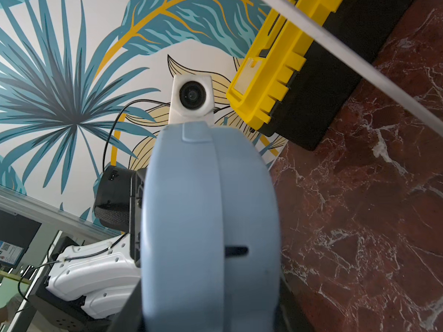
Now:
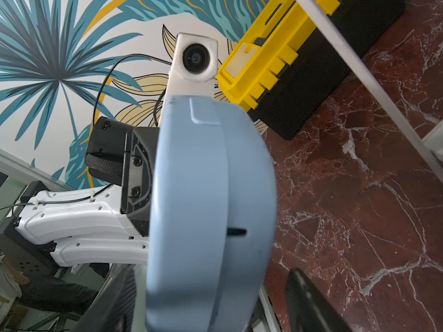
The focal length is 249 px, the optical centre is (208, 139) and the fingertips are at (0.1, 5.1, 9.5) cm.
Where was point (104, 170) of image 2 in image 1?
[112, 221]
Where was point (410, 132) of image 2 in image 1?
[440, 127]
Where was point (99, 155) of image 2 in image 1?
[106, 207]
